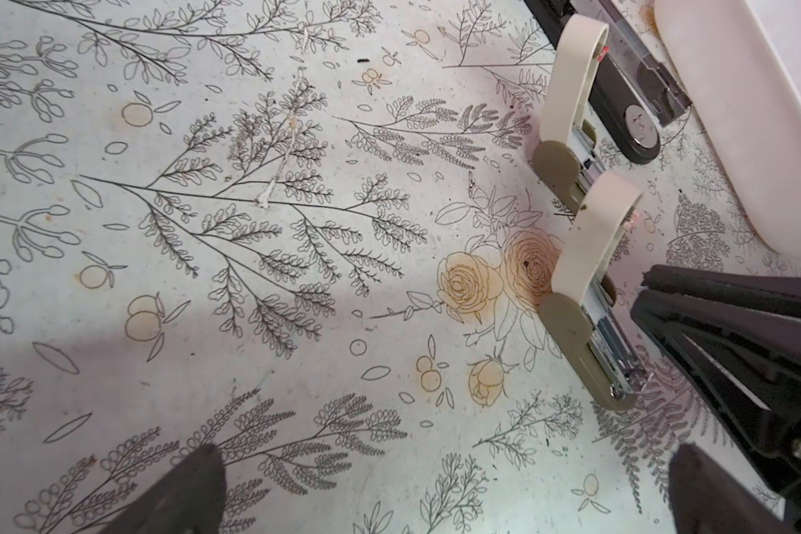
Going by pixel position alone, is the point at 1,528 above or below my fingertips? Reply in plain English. The point at 1,528 appears below the fingertips in the camera image.
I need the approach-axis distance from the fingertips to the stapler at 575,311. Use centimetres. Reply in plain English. Looks like 9.9cm.
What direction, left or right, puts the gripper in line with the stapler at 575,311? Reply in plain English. The answer is right.
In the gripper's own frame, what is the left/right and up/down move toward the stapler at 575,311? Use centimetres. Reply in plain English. Move the gripper 5.7cm to the right and 4.1cm down.
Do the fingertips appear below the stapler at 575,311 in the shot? Yes.
